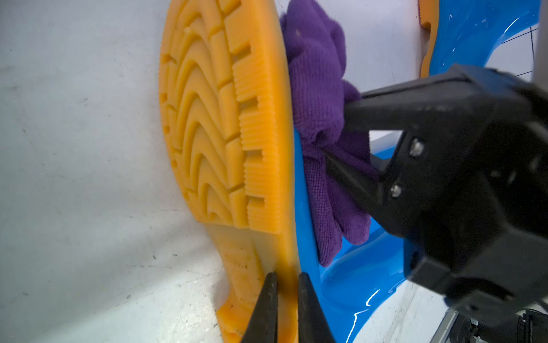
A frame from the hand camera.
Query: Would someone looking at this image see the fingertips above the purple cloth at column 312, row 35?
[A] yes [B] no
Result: [B] no
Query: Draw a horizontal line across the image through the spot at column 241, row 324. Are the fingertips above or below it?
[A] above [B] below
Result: [A] above
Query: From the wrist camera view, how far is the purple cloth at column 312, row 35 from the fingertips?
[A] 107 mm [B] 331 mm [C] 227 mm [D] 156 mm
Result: [A] 107 mm
